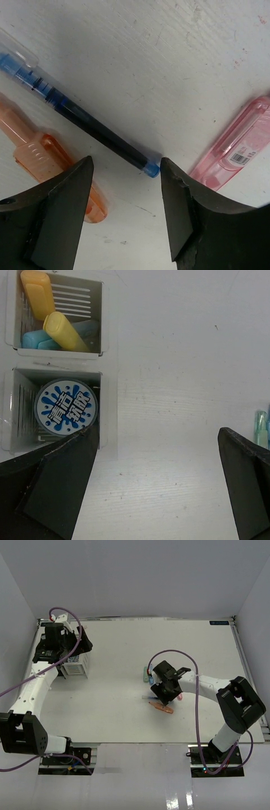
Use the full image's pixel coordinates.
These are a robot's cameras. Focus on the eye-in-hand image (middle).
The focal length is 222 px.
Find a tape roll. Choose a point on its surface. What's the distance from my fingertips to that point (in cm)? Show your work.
Where the fingertips would meet: at (156, 431), depth ≈ 14.9 cm
Tape roll: at (65, 408), depth ≈ 23.5 cm
Ahead = object depth − fingertip depth = 23.5 − 14.9 = 8.6 cm
Right of the fingertips ≈ -10.1 cm
Down from the fingertips ≈ -1.6 cm
Total distance = √(ahead² + right² + down²) = √(8.6² + (-10.1)² + (-1.6)²) = 13.4 cm
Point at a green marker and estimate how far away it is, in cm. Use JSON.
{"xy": [261, 429], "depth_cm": 42.2}
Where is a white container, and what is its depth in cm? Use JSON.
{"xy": [105, 354], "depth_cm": 21.7}
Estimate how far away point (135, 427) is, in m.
0.354
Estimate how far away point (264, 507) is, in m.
0.080
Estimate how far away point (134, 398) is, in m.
0.356
